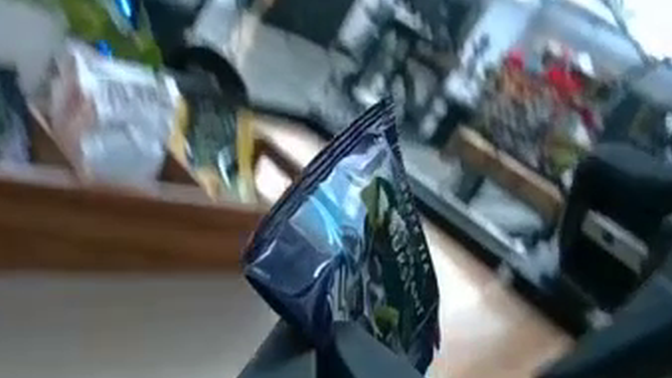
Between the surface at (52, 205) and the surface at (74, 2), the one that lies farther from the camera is the surface at (74, 2).
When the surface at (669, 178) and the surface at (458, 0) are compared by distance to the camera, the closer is the surface at (669, 178).
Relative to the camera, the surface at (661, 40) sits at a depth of 420 cm.
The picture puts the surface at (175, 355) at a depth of 28 cm.
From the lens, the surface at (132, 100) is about 31 cm away.
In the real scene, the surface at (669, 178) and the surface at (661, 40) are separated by 445 cm, point to point.
